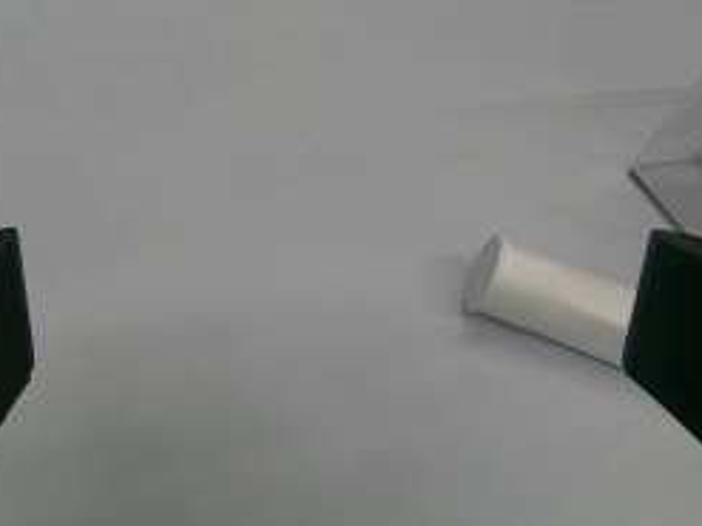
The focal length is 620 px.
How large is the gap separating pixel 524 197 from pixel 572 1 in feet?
0.61

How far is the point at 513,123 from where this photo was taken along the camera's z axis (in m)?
0.29

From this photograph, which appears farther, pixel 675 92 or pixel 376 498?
pixel 675 92

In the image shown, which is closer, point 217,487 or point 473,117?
point 217,487

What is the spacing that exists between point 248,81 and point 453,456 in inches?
6.77

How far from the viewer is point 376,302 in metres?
0.21

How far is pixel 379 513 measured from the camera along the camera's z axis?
165 millimetres

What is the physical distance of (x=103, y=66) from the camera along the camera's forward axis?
245 mm

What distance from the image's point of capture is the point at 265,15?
29.5cm

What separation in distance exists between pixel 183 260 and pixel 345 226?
0.06 meters

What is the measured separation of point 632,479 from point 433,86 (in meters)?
0.18

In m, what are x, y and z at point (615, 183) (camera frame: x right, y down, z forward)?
(0.113, -0.034, 0.277)

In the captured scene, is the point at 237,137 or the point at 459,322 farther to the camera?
the point at 237,137

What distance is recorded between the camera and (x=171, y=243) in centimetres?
20.1

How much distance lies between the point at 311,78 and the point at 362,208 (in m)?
0.08

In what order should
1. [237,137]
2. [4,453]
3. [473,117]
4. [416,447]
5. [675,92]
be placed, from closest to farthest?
[4,453] → [416,447] → [237,137] → [473,117] → [675,92]

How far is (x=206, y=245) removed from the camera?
0.668 feet

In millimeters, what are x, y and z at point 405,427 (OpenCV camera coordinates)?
(15, 48, 182)

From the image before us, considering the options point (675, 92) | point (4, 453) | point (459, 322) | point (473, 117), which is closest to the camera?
point (4, 453)

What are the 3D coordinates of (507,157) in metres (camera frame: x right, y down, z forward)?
(0.066, -0.045, 0.270)

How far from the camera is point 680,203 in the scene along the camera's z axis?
0.27 metres

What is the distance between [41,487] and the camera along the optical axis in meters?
0.15

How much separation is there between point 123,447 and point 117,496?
0.49 inches
